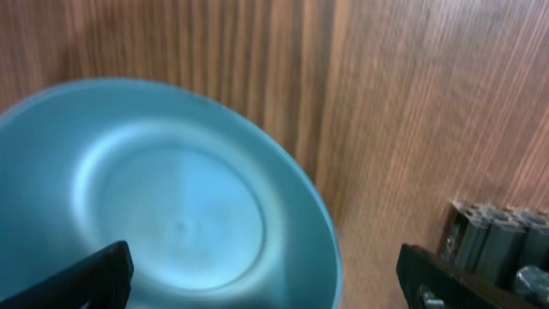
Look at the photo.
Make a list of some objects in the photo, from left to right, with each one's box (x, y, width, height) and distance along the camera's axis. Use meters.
- light blue bowl: [0, 79, 341, 230]; 0.177 m
- black plastic part: [474, 224, 53, 64]; 0.152 m

